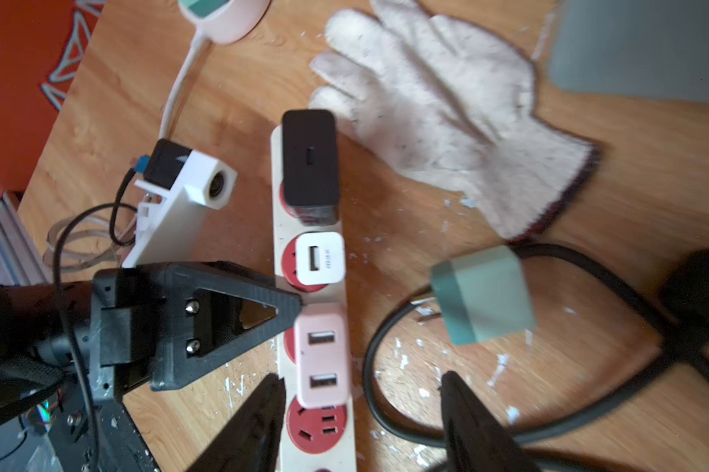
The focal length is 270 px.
Sweeping the grey-green plug near (483, 295) farther from the strip near (313, 440): fingers go on which side of the grey-green plug near (483, 295), left or right, in the camera view? left
Which way does the grey-green plug near (483, 295) travel if it's shoved outward, away from the photo's middle, left or right? right
Which way, right or left in the camera's view, would the white USB adapter near (319, 257) move if kicked on the side turned toward the white work glove near (433, 104)? left
Suppose someone at the camera is told the pink USB adapter near (322, 353) is leftward of the white work glove near (433, 104). Were they told the truth? yes
